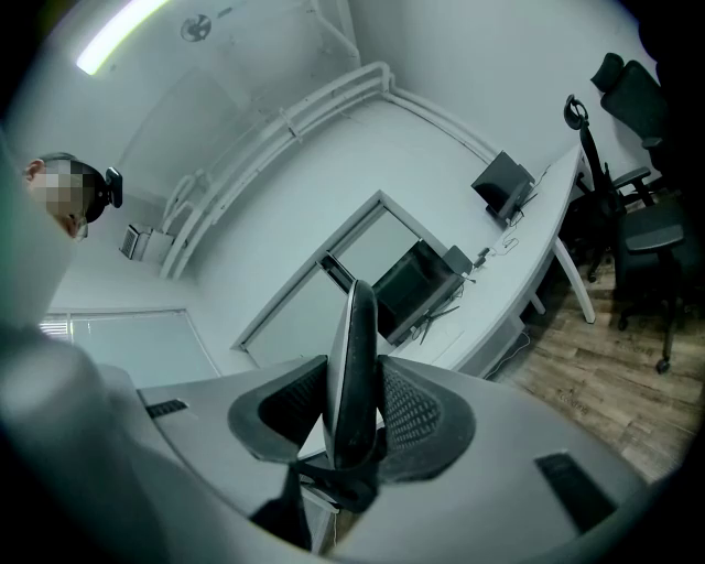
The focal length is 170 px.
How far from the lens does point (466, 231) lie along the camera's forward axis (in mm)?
1174

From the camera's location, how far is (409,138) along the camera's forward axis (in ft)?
4.313

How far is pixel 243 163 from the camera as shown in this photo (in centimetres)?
119.7

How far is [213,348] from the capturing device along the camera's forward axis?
129.5cm

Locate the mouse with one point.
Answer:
(354, 321)

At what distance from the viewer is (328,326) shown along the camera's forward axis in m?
1.441

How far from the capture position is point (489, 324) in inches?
21.86

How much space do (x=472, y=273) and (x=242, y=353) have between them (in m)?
2.268

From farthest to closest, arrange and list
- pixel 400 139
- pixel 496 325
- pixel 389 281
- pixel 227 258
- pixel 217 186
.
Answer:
pixel 227 258, pixel 400 139, pixel 217 186, pixel 389 281, pixel 496 325

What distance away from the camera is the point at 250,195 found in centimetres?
152.5

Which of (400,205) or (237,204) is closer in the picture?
(400,205)

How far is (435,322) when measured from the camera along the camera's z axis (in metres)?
0.987

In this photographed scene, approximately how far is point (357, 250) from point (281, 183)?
1.039m

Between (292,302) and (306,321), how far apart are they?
0.224 meters

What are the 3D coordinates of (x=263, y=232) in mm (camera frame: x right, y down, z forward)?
(-855, -432, 1462)

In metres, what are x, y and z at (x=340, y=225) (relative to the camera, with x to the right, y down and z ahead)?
(-0.100, -0.435, 1.338)

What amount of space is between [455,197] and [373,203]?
71.7cm

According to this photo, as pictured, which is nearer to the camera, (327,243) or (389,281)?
(389,281)
